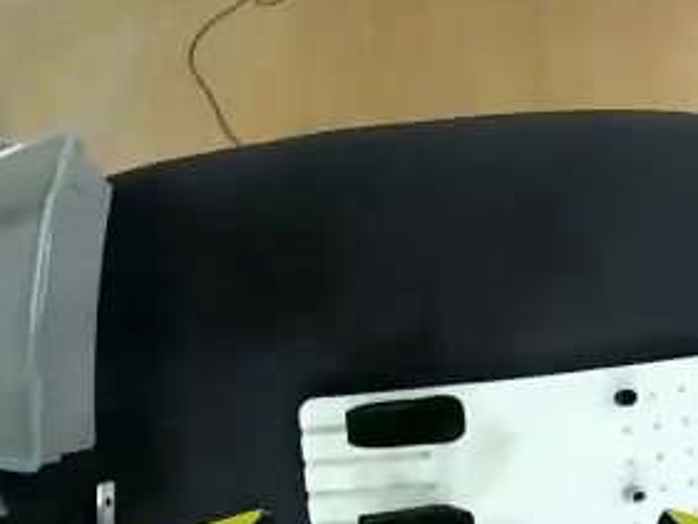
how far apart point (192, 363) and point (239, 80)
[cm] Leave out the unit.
123.7
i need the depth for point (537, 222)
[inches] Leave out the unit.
13.0
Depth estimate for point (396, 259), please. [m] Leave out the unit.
0.344
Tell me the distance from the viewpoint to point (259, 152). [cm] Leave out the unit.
39.9
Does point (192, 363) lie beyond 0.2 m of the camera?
Yes.
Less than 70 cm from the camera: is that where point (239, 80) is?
No.
